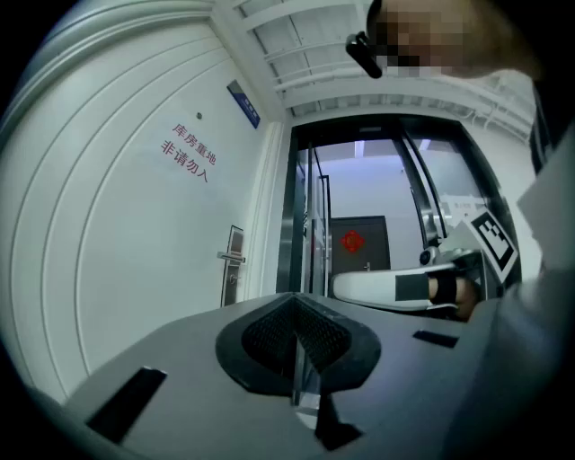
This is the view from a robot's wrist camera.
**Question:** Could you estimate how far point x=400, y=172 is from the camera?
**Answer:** 289.9 centimetres

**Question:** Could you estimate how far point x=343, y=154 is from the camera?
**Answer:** 341.9 centimetres

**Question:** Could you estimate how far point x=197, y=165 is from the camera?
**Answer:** 32.7 centimetres

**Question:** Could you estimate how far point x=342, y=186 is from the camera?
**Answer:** 328.1 centimetres

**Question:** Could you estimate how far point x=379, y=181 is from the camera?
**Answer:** 302.5 centimetres

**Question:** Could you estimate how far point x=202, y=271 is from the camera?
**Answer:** 34.6 centimetres

